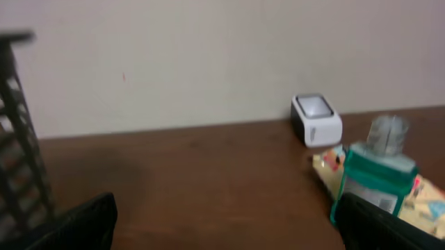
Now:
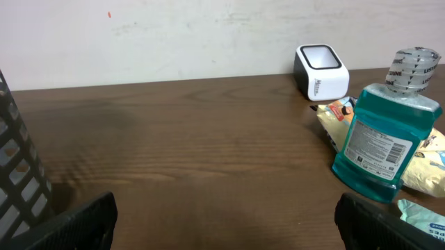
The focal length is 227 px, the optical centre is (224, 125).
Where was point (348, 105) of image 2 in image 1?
[341, 154]
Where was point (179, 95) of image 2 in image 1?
[184, 143]
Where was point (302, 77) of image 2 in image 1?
[299, 125]
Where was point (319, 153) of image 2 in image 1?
[317, 202]
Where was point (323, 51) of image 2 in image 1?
[317, 101]
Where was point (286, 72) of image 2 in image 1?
[284, 117]
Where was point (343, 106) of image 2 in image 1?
[337, 156]
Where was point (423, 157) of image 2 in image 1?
[412, 208]
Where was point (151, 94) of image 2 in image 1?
[158, 142]
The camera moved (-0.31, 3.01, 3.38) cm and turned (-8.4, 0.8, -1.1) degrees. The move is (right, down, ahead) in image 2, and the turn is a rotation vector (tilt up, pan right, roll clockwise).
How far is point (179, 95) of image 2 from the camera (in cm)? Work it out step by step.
Same point in image 1: (184, 143)
Lens distortion: small
Without the rotation = (184, 143) rotated by (8.4, -0.8, 1.1) degrees = (181, 109)
Shift in y = 109 - 95 = 14 px
Pixels from centre = 109 - 125 = -16 px
Depth = (focal length * move down - pixels from centre * move ahead) / shift = (227 * 3.01 - (-16) * 3.38) / 14 = (683.27 - (-54.08)) / 14 = 737.35 / 14 = 52.7 cm
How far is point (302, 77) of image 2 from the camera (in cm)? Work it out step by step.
Same point in image 1: (299, 125)
Lens distortion: small
Without the rotation = (299, 125) rotated by (8.4, -0.8, 1.1) degrees = (297, 93)
Shift in y = 93 - 77 = 16 px
Pixels from centre = 93 - 125 = -32 px
Depth = (focal length * move down - pixels from centre * move ahead) / shift = (227 * 3.01 - (-32) * 3.38) / 16 = (683.27 - (-108.16)) / 16 = 791.43 / 16 = 49.5 cm
